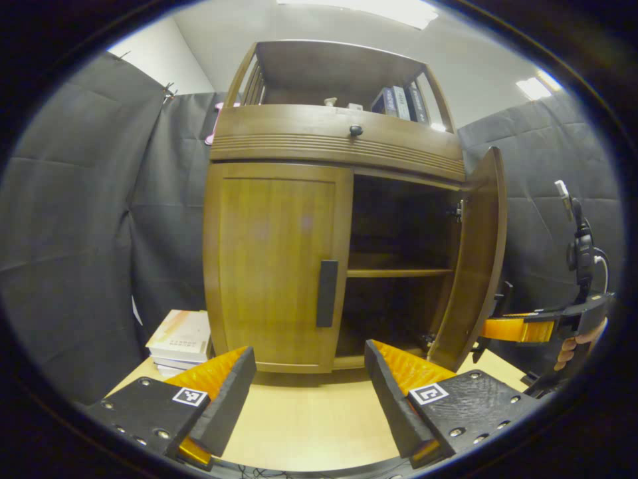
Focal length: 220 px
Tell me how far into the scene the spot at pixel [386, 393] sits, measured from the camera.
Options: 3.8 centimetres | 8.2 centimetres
8.2 centimetres
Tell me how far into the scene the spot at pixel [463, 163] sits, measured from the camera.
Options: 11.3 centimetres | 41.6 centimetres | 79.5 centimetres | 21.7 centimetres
41.6 centimetres
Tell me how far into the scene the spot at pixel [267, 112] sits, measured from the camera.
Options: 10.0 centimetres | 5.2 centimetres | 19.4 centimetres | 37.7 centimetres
37.7 centimetres
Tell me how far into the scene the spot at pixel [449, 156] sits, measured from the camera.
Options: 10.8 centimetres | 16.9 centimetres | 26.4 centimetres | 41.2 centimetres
41.2 centimetres
